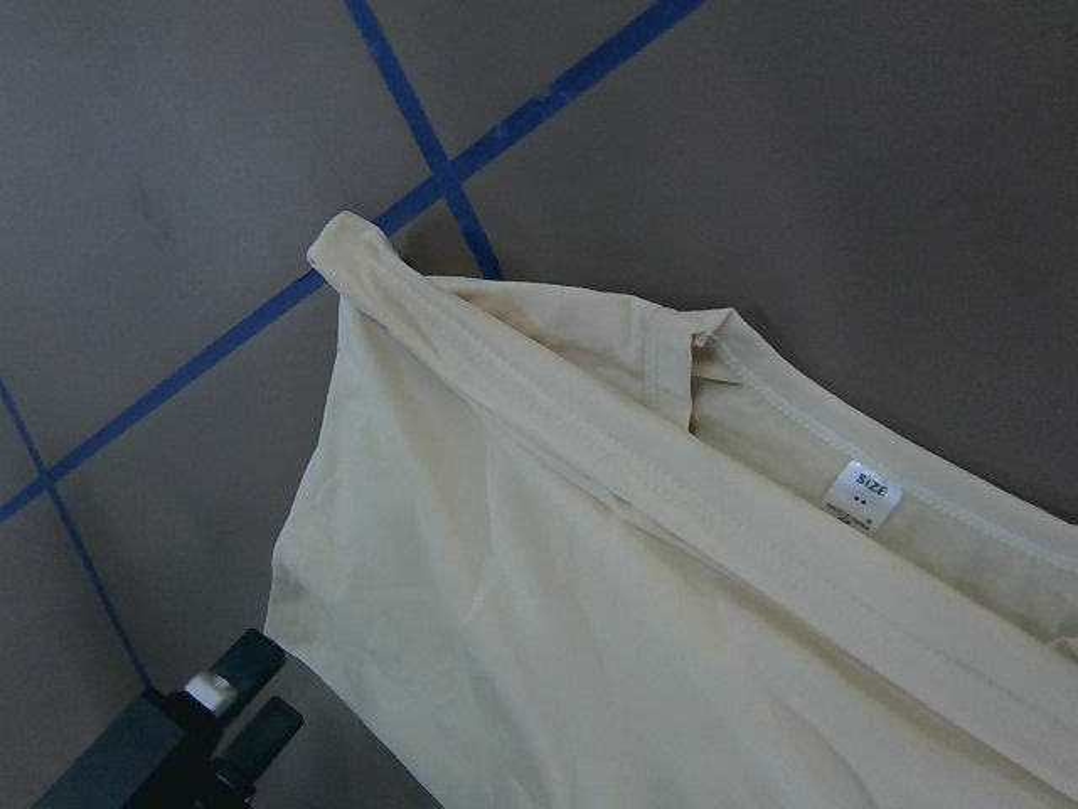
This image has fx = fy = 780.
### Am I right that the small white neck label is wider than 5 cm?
no

